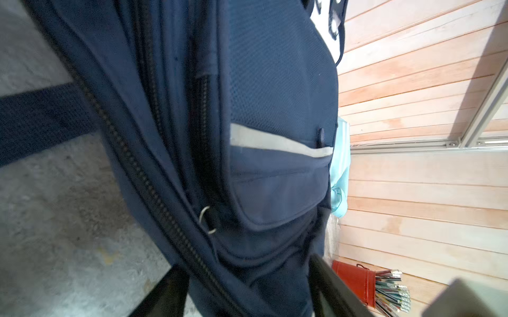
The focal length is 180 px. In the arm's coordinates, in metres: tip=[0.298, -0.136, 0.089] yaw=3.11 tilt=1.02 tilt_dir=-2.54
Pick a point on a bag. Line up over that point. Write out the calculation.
Bag: pixel (207, 82)
Where the gripper would land: (168, 236)
Gap right in the picture: about -0.033 m, after correcting for the viewing angle (in raw pixels, the point is right of the landing spot)
Gap up in the picture: about 0.079 m
Picture right, in the arm's axes = (cos(yaw), sin(yaw)) = (cos(3.11), sin(3.11)) = (-1.000, 0.032)
Picture up, in the arm's axes = (-sin(yaw), cos(yaw)) = (-0.032, -1.000)
Move = gap right * picture right + gap up * picture up = -0.033 * (-1.000, 0.032) + 0.079 * (-0.032, -1.000) = (0.030, -0.080) m
Goal = tip + move = (0.298, -0.136) + (0.030, -0.080) = (0.328, -0.216) m
Length of the move = sqrt(0.030^2 + (-0.080)^2) = 0.085 m
Already lined up (within 0.02 m)? 0.085 >= 0.02, so no
